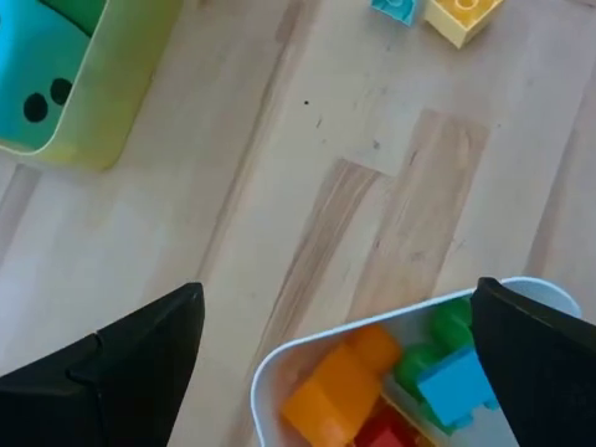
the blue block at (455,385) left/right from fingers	right 0.057 metres
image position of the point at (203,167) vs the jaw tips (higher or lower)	higher
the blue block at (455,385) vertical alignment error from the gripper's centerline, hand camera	down 0.066 metres
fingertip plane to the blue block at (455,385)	0.041 metres
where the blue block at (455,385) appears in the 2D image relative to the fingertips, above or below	below
